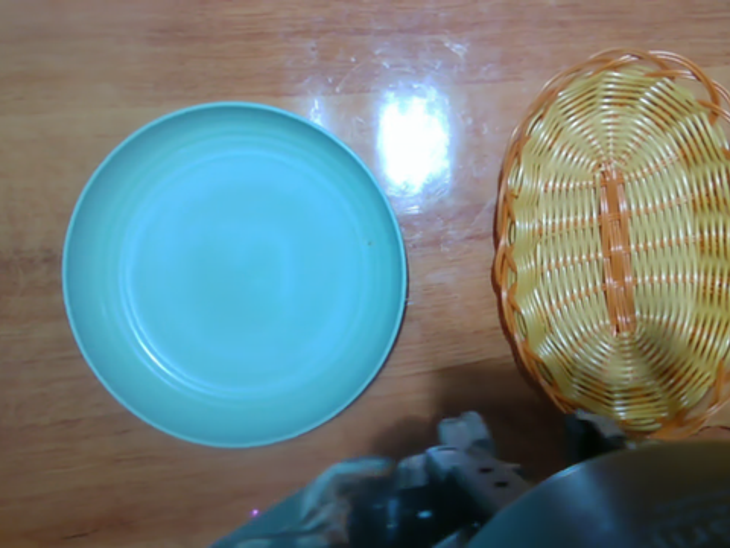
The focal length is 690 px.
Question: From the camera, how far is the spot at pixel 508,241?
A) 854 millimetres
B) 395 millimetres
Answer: B

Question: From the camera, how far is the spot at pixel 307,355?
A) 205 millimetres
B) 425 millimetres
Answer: B

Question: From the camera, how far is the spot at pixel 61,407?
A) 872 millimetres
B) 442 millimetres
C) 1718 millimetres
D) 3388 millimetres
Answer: B

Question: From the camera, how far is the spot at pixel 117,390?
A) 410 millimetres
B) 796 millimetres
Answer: A

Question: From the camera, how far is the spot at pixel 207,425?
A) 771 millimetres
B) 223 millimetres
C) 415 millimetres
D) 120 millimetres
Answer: C

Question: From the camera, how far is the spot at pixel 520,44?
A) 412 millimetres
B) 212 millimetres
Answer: A

